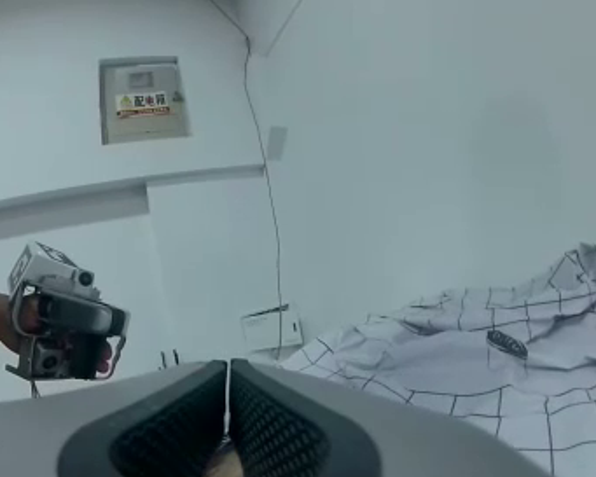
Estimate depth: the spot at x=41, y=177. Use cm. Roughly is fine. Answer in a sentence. The distance from the camera to the spot at x=41, y=177 is 85 centimeters.
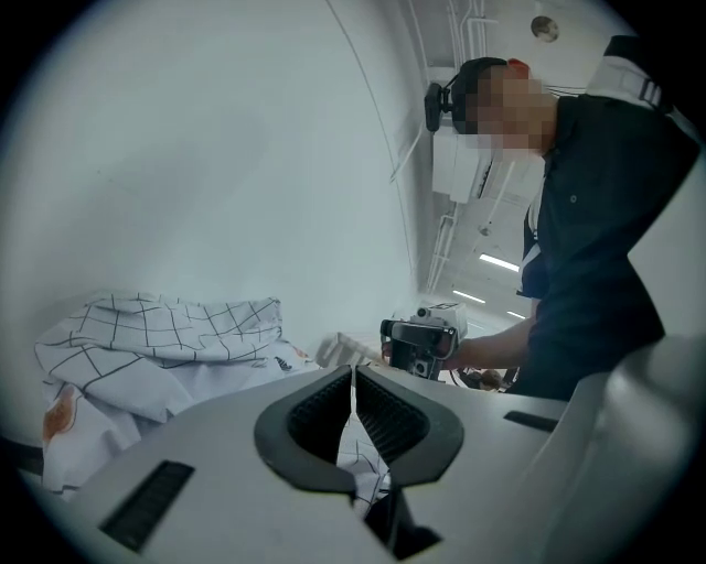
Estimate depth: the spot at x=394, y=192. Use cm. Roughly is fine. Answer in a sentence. The distance from the camera to the spot at x=394, y=192 is 142 centimeters.
